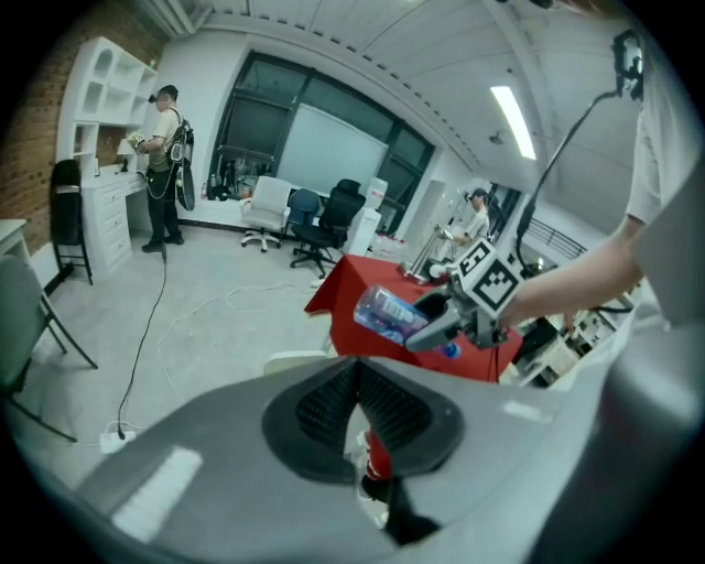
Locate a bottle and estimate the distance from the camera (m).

(387, 314), 0.23 m

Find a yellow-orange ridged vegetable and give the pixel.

I can't find the yellow-orange ridged vegetable in this picture.

